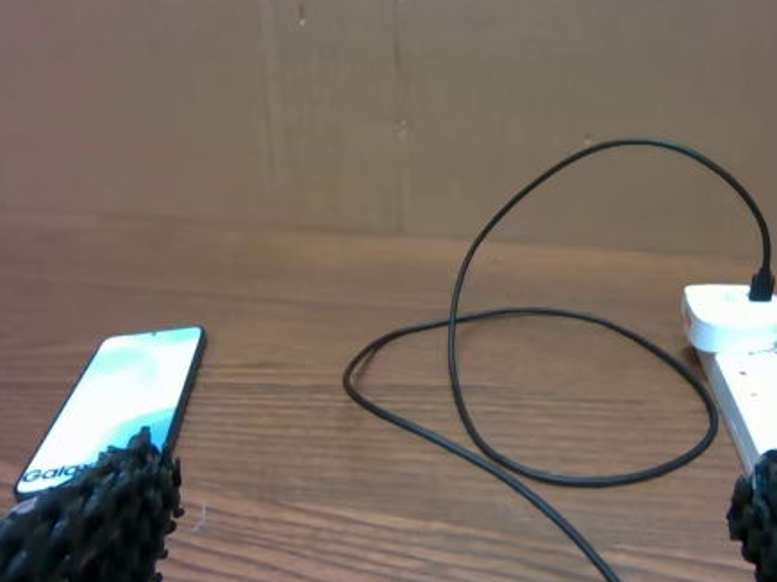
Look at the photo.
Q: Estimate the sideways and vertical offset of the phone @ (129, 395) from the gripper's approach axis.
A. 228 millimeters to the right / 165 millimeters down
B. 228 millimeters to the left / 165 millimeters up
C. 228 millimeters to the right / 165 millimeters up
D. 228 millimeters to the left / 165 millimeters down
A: D. 228 millimeters to the left / 165 millimeters down
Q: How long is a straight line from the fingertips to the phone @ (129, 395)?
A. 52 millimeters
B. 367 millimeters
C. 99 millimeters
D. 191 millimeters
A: B. 367 millimeters
